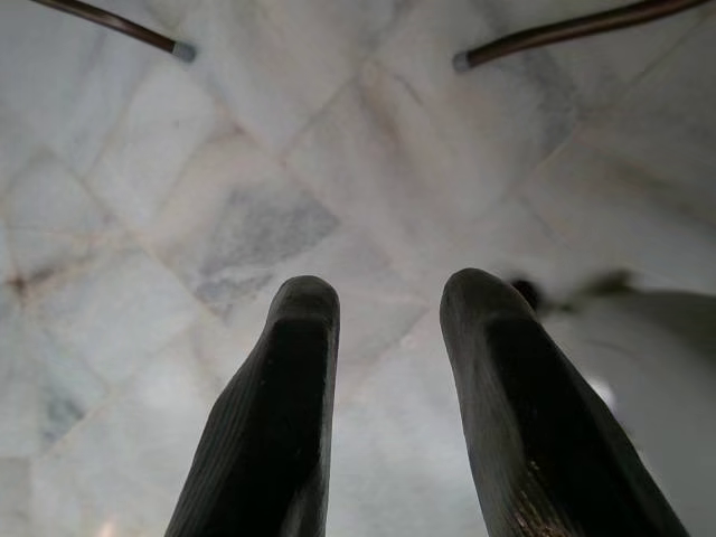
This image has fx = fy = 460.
Compute the depth of the spot at (11, 180) in camera coordinates.

That's 83.6 cm.

Compute the depth of the spot at (258, 271) in camera coordinates.

That's 71.6 cm.

Compute the depth of the spot at (55, 161) in camera coordinates.

That's 81.5 cm.

Compute the depth of the spot at (120, 446) in camera coordinates.

That's 79.4 cm.

Compute the depth of the spot at (235, 191) in camera coordinates.

That's 71.9 cm.

Compute the depth of the spot at (369, 511) in camera coordinates.

That's 69.1 cm.

